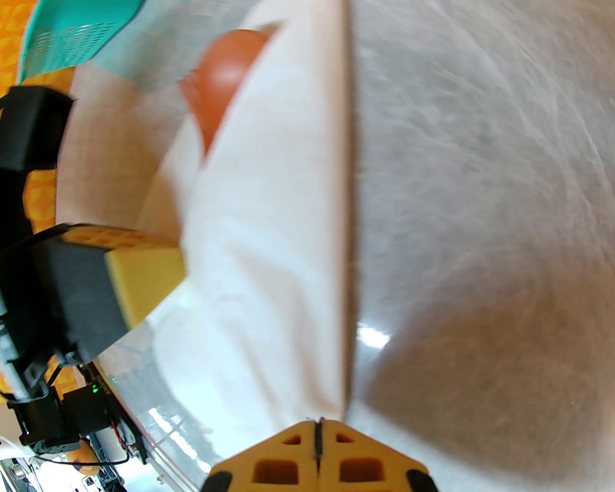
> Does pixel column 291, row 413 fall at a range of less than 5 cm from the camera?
No
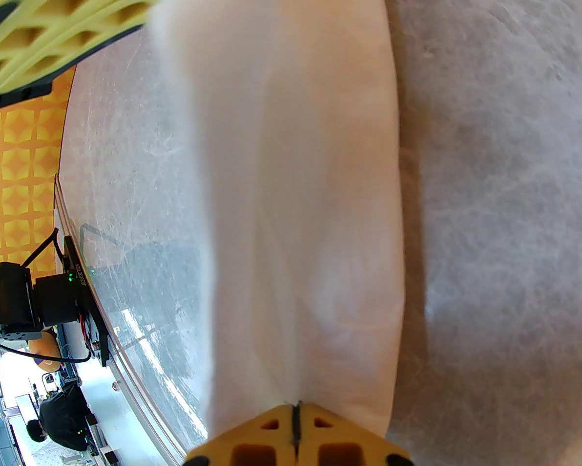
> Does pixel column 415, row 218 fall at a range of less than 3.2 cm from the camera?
No
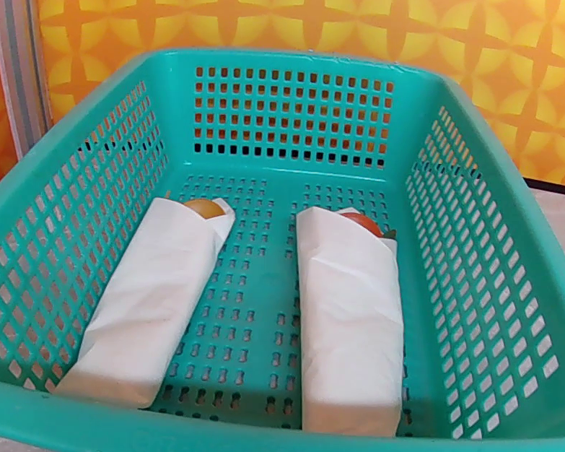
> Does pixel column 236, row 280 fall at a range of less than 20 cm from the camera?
No
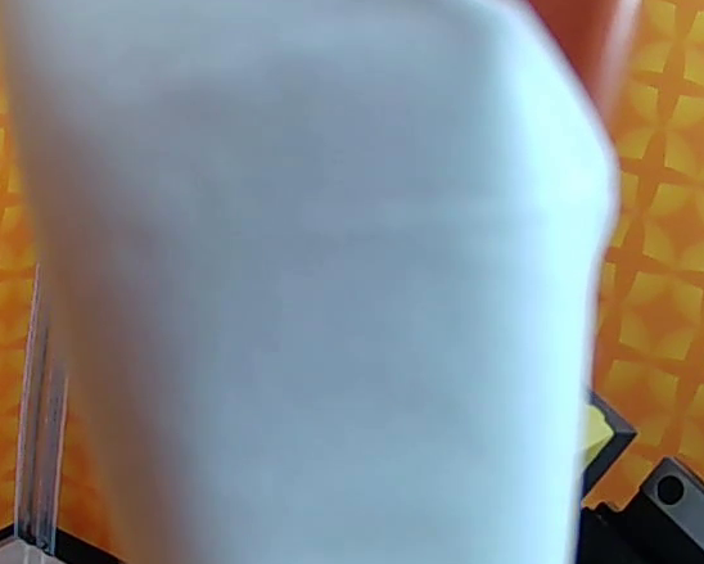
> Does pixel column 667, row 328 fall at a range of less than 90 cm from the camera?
Yes
